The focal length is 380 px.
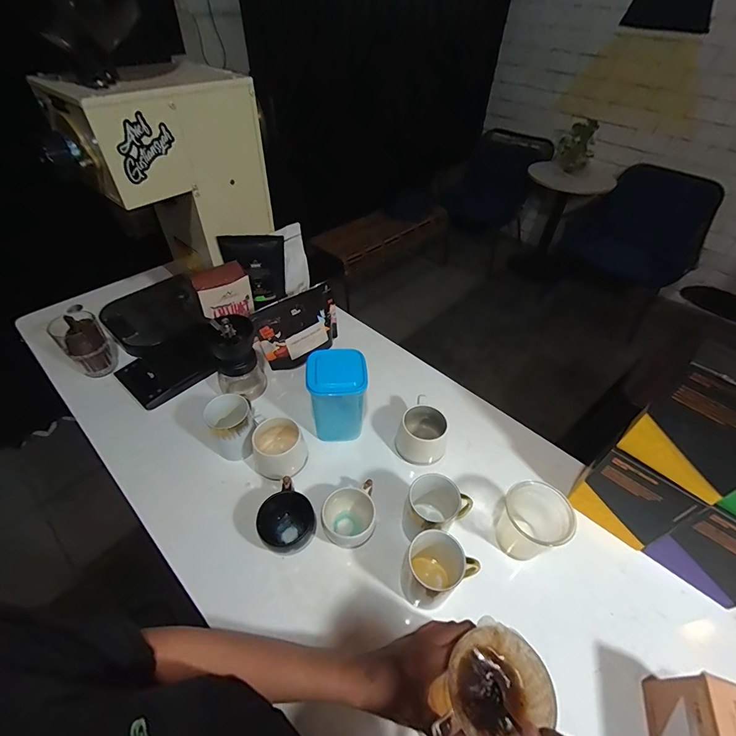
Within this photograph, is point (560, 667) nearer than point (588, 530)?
Yes

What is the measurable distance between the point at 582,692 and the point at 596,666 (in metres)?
0.04

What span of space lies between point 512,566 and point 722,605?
28.9 cm

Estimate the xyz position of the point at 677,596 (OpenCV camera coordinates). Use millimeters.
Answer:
(438, 324, 536)

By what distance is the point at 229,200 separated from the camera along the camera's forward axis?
2.541ft

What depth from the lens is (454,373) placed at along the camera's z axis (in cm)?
214.3

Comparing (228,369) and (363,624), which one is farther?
(228,369)

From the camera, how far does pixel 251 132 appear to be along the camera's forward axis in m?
0.74

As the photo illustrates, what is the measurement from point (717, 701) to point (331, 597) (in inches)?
16.83

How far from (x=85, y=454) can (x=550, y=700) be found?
5.919 feet

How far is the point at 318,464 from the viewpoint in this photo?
0.67m

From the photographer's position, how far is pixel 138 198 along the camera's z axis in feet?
2.12

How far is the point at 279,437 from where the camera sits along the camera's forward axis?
0.69 m

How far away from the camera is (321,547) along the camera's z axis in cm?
57.6

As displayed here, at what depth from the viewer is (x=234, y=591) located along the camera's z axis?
518 mm

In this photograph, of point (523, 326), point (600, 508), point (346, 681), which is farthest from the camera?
point (523, 326)

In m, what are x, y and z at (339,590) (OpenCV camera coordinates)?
(-0.040, 0.314, 0.532)

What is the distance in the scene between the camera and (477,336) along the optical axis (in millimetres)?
2124

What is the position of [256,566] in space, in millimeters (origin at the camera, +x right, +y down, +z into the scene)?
(-162, 288, 548)

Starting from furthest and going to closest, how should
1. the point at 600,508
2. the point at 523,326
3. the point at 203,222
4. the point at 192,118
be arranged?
1. the point at 523,326
2. the point at 203,222
3. the point at 192,118
4. the point at 600,508

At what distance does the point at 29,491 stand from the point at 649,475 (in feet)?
6.48

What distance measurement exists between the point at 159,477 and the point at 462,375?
1.76m

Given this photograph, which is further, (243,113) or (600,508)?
(243,113)
